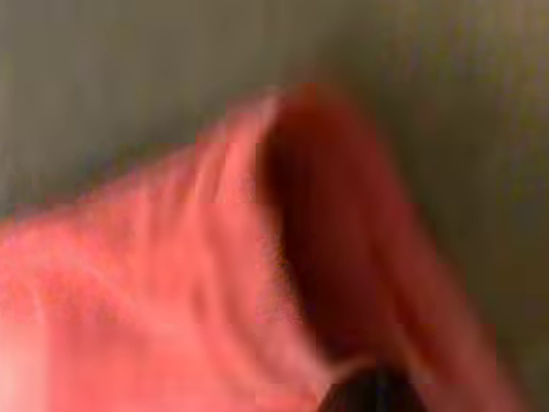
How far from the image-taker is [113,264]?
0.400 ft

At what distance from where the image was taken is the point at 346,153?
94 millimetres

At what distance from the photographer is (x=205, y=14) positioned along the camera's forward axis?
0.10 meters

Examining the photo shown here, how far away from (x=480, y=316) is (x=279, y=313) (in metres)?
0.03

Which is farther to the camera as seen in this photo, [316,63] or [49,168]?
[49,168]

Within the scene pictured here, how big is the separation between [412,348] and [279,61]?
0.166 ft

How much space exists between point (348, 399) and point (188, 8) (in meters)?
0.07

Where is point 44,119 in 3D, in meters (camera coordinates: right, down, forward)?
(-0.045, -0.017, 0.129)

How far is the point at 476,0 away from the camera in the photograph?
81mm

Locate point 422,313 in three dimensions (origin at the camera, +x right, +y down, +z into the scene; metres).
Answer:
(0.023, 0.017, 0.093)

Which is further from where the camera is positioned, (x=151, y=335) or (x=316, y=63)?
(x=151, y=335)

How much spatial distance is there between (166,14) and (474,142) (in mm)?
58

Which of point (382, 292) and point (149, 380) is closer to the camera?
point (382, 292)

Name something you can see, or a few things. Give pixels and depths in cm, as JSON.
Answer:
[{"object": "shirt", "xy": [151, 333], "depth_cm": 12.0}]

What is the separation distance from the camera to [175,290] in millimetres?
114

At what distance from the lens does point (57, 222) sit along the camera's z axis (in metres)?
0.13

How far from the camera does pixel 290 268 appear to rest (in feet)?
0.33

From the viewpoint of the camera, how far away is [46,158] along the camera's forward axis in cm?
13.1
